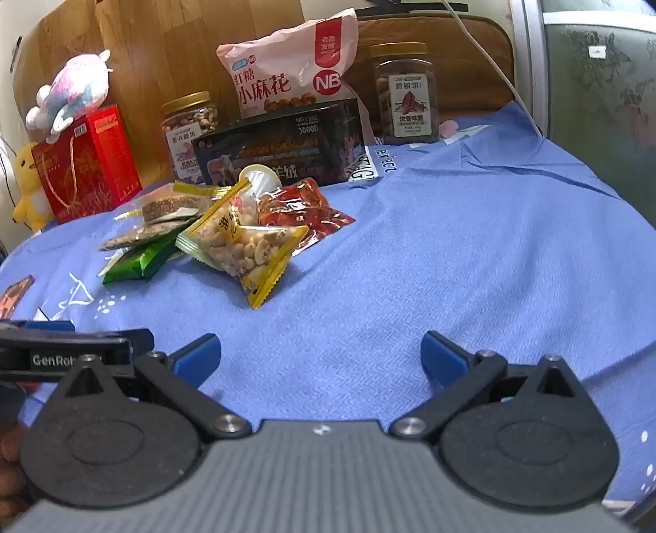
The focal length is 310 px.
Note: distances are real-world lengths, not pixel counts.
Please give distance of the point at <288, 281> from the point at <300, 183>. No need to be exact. Roughly 0.12 meters.
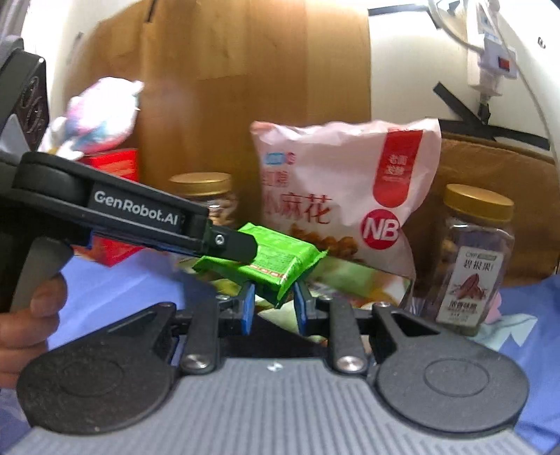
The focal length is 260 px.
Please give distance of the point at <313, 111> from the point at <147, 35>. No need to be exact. Roughly 0.37 meters.
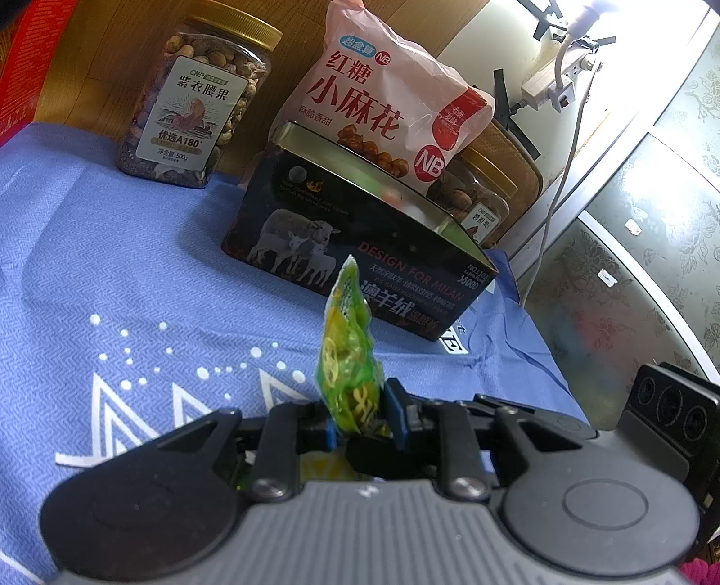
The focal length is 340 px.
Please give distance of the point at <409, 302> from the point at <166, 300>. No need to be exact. Roughly 0.18 meters.
